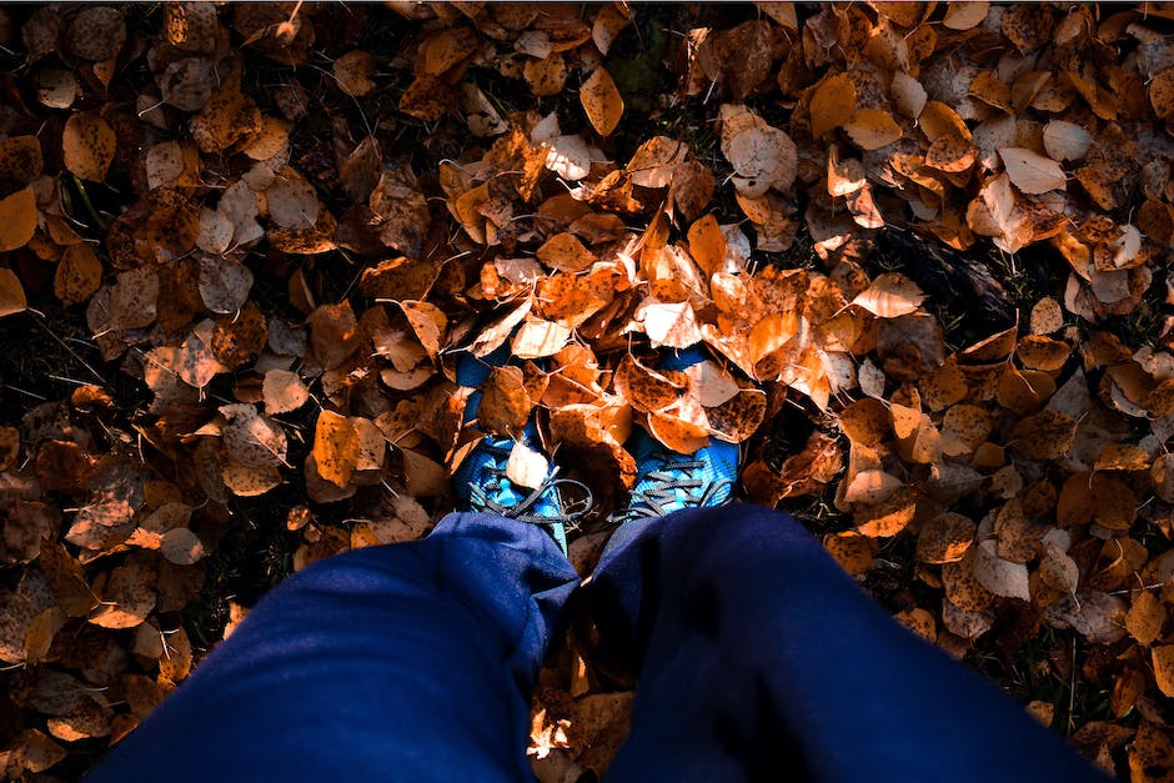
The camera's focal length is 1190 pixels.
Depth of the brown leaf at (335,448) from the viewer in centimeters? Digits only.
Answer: 85.1
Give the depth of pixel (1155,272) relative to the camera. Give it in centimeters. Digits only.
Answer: 87.9
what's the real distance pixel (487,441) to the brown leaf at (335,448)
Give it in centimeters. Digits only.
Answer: 10.9
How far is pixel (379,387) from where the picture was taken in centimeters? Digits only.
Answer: 87.1
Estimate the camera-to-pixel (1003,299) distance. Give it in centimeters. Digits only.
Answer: 87.6
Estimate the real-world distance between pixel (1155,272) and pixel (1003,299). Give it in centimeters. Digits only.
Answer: 11.6
